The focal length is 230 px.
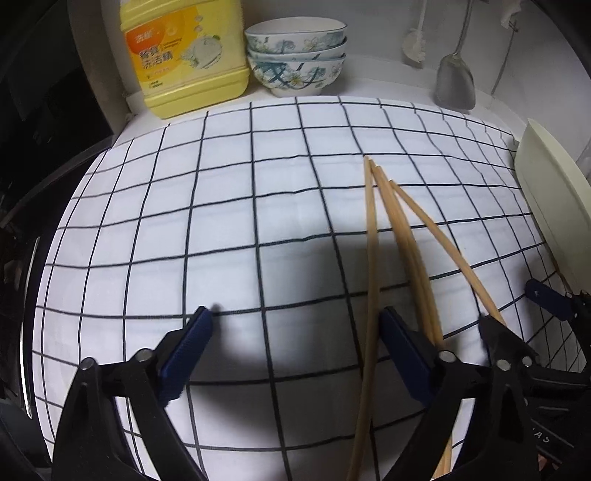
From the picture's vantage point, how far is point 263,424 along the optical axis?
8.7 centimetres

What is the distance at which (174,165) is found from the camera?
17.0 centimetres

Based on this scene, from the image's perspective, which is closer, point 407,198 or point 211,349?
point 211,349

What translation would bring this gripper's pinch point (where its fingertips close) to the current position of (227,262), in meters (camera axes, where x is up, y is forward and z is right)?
(0.026, 0.000, -0.040)

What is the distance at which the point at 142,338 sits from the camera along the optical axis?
0.106 m

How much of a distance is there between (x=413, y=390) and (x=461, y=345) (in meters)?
0.072

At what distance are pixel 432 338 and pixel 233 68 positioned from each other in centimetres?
31.2

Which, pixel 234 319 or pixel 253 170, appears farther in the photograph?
pixel 253 170

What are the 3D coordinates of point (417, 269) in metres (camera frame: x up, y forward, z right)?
(-0.013, 0.125, 0.075)

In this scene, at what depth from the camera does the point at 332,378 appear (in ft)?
0.325

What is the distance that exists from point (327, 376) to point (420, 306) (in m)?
0.066

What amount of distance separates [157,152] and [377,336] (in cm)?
23.6

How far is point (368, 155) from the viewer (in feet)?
0.580

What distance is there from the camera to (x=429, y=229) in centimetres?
14.2

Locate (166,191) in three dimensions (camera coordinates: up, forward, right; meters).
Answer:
(0.045, 0.158, -0.104)

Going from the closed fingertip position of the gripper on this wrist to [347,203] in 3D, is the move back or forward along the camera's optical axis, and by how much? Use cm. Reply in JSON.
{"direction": "forward", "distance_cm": 1.9}

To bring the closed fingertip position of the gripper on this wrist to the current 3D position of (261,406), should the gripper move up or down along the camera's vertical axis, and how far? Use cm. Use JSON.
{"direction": "down", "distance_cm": 4.4}

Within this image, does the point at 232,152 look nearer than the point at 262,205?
No

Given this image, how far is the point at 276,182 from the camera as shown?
16.0cm

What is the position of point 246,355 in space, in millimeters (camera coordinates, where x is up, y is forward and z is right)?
(-55, 105, -25)

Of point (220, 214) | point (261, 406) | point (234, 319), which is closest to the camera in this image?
point (261, 406)

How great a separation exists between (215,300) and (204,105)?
0.245 m

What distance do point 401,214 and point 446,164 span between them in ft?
0.335

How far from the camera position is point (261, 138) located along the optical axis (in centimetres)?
18.2

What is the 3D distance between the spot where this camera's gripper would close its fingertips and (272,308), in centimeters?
1.8

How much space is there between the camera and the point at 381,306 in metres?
0.116

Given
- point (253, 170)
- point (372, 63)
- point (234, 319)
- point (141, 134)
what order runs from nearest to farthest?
point (234, 319) < point (253, 170) < point (141, 134) < point (372, 63)
